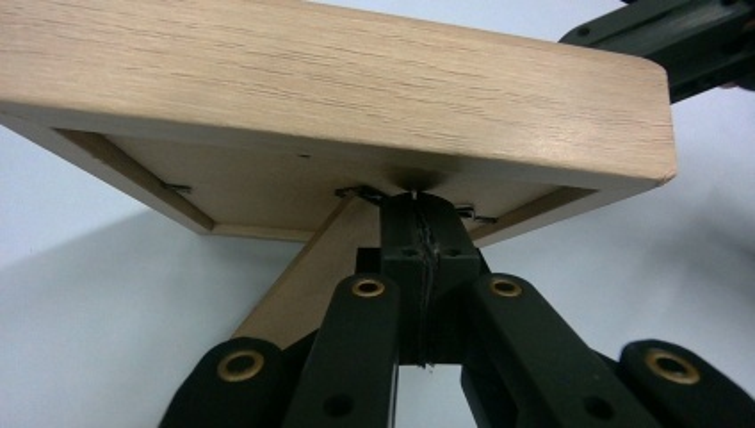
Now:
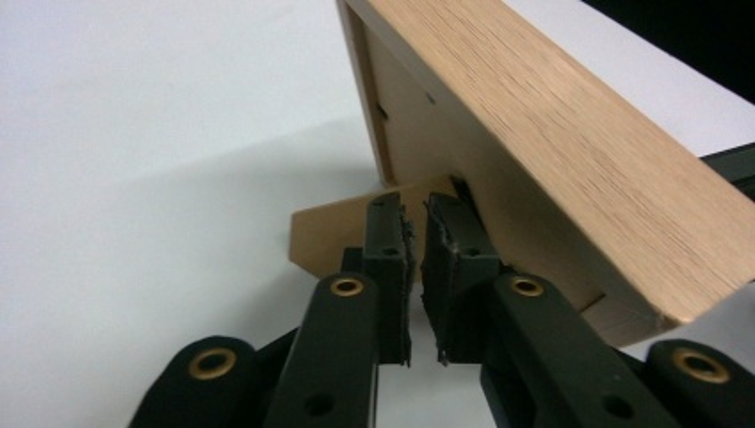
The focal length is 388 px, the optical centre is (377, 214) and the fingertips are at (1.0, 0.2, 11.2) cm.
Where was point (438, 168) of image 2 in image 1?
[320, 184]
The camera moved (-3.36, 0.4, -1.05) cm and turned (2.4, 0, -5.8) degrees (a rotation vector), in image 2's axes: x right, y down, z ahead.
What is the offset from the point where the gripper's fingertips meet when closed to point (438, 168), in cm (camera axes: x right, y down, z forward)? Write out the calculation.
Same point in image 1: (320, 184)
Lens distortion: small
Without the rotation = (320, 184) rotated by (-2.4, 0, 5.8) degrees = (323, 195)
Disparity in x = 323 − 438 = -115 px
Pixels from centre = 323 − 377 = -54 px
Depth = (focal length × move right − pixels from centre × move ahead) ÷ disparity = (388 × (-3.36) − (-54) × (-1.05)) ÷ (-115) = (-1303.68 − 56.7) ÷ (-115) = -1360.38 ÷ (-115) = 11.8 cm
Right of the camera = (x − centre x) × depth ÷ focal length = (438 − 377) × 11.8 ÷ 388 = 1.9 cm
Down from the camera = (y − centre y) × depth ÷ focal length = (168 − 214) × 11.8 ÷ 388 = -1.4 cm
Offset = (right, down, depth) − fingertips = (1.9, -1.4, 11.8) − (1.0, 0.2, 11.2) = (0.9, -1.6, 0.6) cm
Between the fingers? maybe
